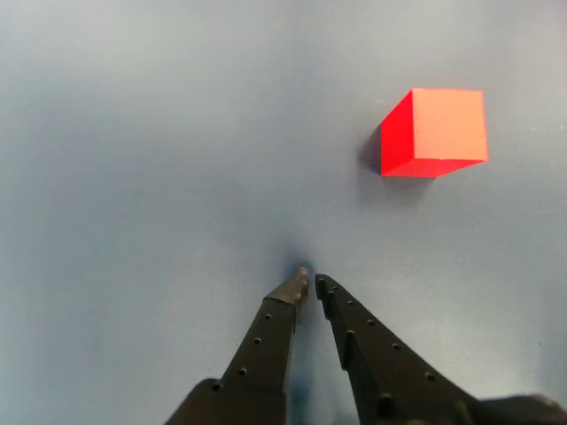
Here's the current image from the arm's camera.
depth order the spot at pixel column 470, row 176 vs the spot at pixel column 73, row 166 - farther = spot at pixel column 73, row 166
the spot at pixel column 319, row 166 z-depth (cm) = 14
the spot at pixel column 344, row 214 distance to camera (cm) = 14
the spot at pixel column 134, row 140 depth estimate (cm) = 16
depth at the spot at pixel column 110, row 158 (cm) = 16
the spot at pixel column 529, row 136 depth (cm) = 13
